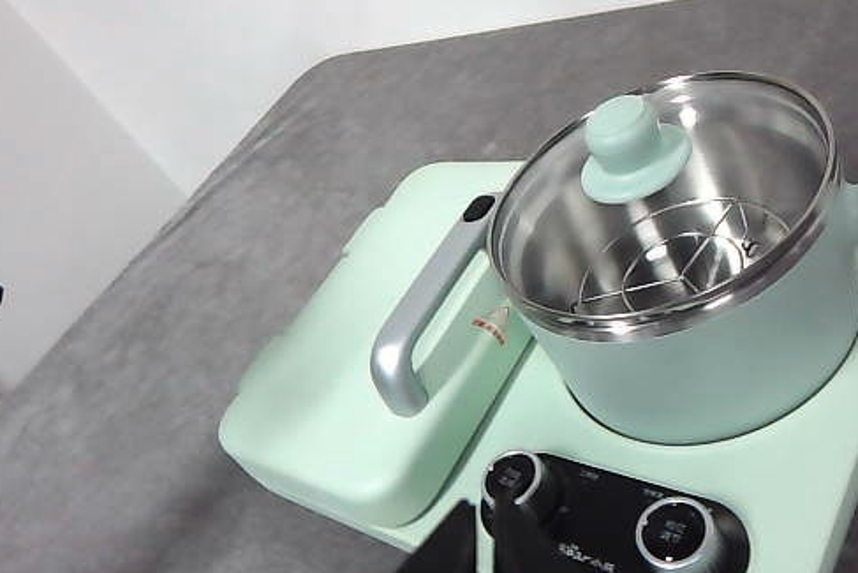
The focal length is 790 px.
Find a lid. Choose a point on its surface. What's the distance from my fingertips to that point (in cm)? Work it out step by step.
Where the fingertips would meet: at (487, 525), depth ≈ 12.3 cm
Lid: at (680, 196), depth ≈ 35.6 cm
Forward = object depth - fingertip depth = 35.6 - 12.3 = 23.3 cm
Right of the fingertips ≈ 8.9 cm
Down from the fingertips ≈ -9.1 cm
Straight-line distance = sqrt(forward^2 + right^2 + down^2) = sqrt(23.3^2 + 8.9^2 + (-9.1)^2) = 26.6 cm
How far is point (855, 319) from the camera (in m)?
0.363
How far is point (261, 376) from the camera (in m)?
0.502
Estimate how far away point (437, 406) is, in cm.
41.3
